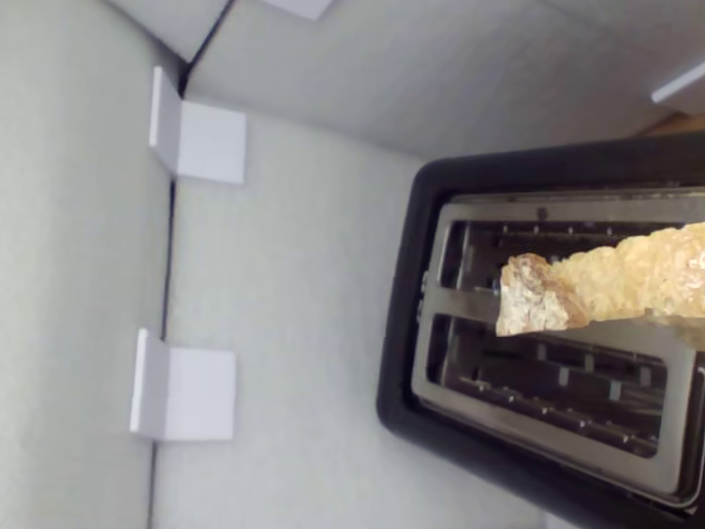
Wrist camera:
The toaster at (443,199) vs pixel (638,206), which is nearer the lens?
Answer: pixel (638,206)
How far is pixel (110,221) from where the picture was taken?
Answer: 512 mm
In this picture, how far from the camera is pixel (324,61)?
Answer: 619 mm
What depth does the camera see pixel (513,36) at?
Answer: 590 mm
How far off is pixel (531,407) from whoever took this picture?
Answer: 475 mm
